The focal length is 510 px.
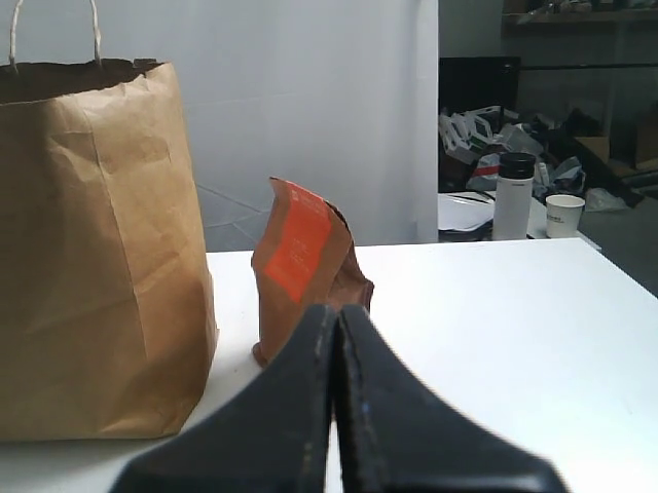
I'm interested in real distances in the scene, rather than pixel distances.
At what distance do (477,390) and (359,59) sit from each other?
59.5 cm

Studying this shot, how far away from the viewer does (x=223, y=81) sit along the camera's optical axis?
820 millimetres

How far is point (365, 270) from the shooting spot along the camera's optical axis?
65.9 cm

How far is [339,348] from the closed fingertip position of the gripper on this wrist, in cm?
2.6

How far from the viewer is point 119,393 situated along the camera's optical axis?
36.6 centimetres

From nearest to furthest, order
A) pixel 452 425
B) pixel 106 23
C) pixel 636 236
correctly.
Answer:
pixel 452 425
pixel 106 23
pixel 636 236

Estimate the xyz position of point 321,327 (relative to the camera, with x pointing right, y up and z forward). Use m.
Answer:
(-0.001, -0.020, 0.102)

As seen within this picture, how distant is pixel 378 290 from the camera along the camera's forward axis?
613 mm

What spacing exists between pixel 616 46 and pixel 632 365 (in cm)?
306.2

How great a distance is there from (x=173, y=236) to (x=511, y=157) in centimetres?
82.7

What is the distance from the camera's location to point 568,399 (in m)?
0.435

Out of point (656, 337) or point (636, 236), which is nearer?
point (656, 337)

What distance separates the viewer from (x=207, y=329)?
0.454m

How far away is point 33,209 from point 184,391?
0.662 feet

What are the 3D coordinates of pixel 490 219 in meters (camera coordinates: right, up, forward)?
(0.391, 0.017, 1.217)

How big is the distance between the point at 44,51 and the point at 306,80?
1.296 feet

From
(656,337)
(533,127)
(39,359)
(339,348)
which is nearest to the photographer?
(339,348)

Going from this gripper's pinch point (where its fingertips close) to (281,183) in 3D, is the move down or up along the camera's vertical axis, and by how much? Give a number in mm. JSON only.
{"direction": "up", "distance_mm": 71}

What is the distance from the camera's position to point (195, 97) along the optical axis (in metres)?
0.819

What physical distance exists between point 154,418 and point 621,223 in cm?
268.8

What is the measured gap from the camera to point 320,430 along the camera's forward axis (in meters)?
0.065

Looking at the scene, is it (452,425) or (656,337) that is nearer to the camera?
(452,425)

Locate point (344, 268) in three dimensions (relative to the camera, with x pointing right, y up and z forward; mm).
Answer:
(13, -31, 369)

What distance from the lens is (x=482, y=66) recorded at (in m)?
3.180

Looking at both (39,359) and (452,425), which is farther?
(39,359)

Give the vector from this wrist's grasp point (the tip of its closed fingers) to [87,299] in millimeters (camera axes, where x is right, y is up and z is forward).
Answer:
(-156, -13, 208)

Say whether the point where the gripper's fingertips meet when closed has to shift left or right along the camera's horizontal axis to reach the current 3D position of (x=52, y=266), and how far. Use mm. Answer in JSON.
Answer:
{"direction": "left", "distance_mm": 168}
